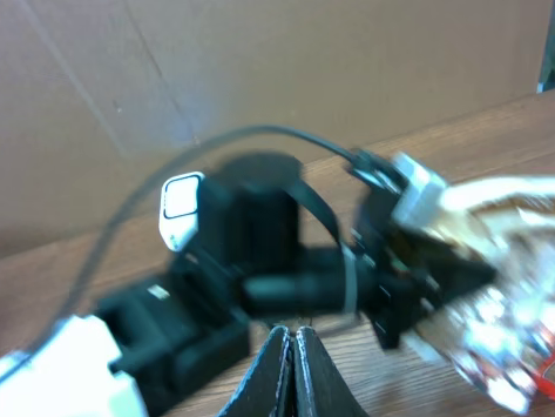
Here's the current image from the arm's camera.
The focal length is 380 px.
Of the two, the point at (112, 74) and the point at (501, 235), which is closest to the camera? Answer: point at (501, 235)
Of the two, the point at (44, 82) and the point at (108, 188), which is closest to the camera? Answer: point at (44, 82)
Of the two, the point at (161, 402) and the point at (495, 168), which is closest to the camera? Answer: point at (161, 402)
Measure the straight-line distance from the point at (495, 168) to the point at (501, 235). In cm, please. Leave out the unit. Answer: 39
